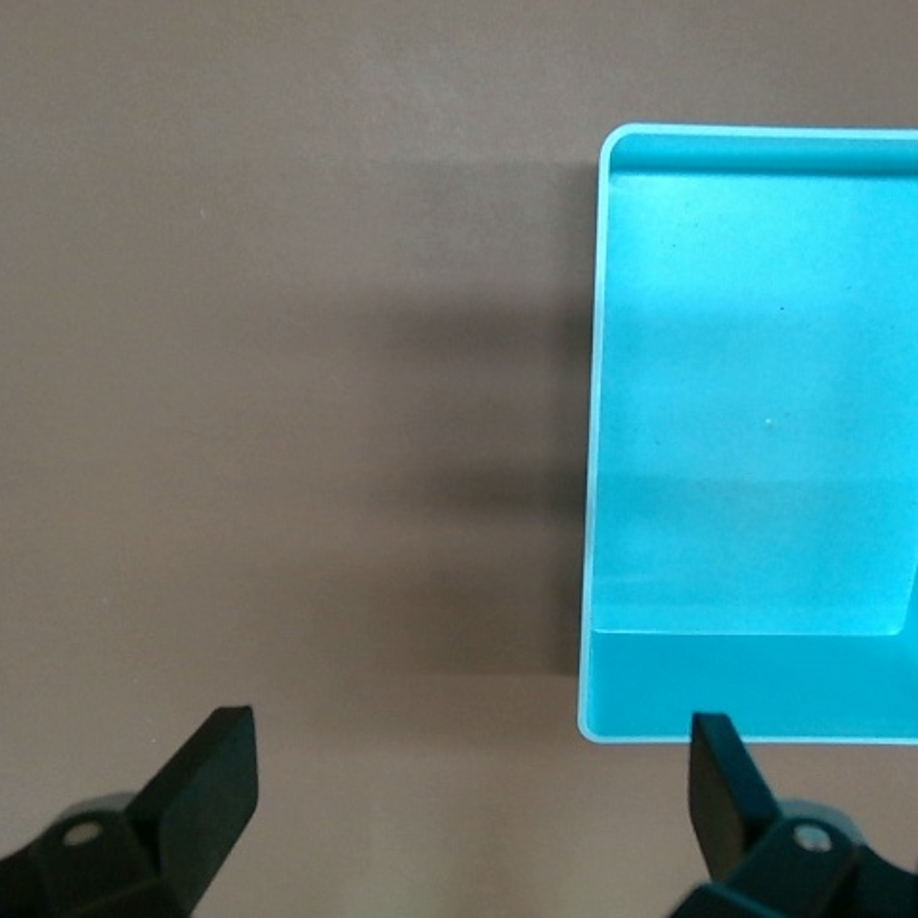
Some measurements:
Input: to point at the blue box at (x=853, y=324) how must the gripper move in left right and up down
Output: 0.207 metres right, then 0.109 metres up
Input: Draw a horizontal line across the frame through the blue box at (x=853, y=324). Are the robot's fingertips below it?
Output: yes
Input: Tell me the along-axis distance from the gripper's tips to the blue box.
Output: about 0.288 metres
